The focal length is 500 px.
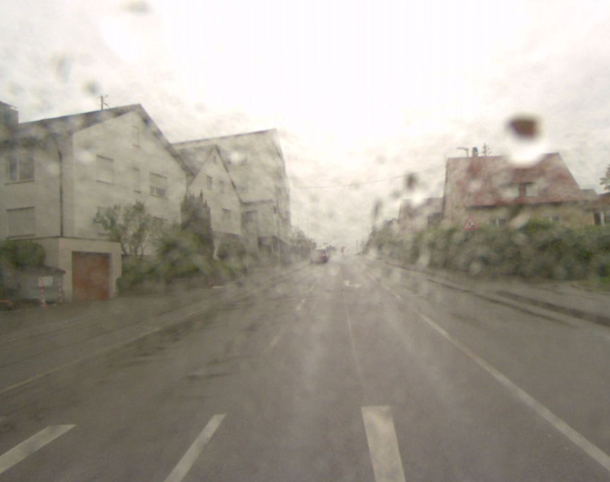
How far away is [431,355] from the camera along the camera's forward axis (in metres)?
7.59

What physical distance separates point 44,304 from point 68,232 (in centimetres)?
730

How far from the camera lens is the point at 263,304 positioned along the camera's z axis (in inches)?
671

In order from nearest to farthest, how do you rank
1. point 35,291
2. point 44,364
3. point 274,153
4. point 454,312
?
point 44,364 → point 454,312 → point 35,291 → point 274,153

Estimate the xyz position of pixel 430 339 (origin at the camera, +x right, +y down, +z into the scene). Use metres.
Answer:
(2.27, 1.75, 8.73)

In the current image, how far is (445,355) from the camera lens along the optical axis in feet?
24.7

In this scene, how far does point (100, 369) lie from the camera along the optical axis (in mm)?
8223

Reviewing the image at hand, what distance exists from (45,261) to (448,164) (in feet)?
120

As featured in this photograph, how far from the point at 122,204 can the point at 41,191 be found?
3969 mm

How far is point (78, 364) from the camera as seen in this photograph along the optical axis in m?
8.63

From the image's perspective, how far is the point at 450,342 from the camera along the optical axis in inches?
333

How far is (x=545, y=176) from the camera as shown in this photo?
43.7 meters

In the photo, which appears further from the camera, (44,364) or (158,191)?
(158,191)

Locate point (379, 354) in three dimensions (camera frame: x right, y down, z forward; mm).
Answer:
(1196, 1787, 7768)

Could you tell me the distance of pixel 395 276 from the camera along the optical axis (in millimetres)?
27495

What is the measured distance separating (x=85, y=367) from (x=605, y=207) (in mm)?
44336

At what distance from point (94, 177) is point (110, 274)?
229 inches

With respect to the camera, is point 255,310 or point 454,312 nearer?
point 454,312

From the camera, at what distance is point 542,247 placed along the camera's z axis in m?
20.9

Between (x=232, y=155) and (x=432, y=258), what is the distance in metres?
37.5

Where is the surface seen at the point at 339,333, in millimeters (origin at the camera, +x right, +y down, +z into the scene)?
(753, 1869, 10119)

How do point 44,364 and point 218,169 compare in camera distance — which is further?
point 218,169

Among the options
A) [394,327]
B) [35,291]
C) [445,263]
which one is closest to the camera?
[394,327]
